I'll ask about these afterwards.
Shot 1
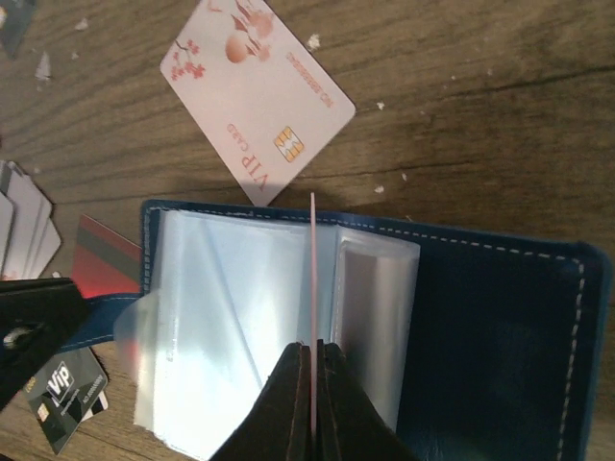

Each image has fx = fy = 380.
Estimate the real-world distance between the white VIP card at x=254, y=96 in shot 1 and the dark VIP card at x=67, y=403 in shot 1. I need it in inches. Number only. 8.5
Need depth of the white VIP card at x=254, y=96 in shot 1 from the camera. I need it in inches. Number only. 5.7
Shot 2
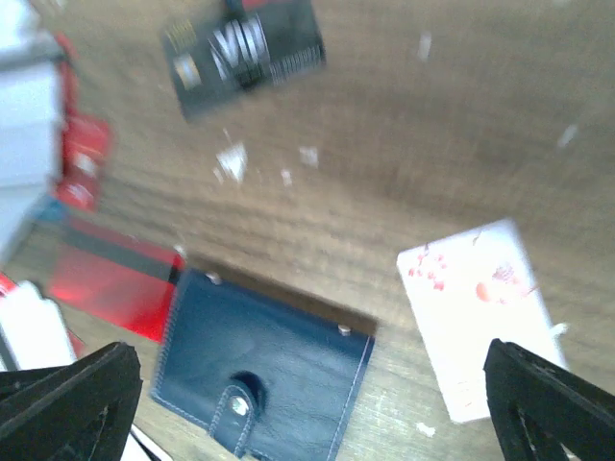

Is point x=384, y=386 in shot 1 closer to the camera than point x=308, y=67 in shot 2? yep
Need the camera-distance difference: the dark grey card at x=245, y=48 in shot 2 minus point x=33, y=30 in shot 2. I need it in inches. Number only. -1.3
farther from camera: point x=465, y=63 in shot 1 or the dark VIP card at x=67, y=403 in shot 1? dark VIP card at x=67, y=403 in shot 1
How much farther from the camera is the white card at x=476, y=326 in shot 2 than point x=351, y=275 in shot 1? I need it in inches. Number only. 2.8
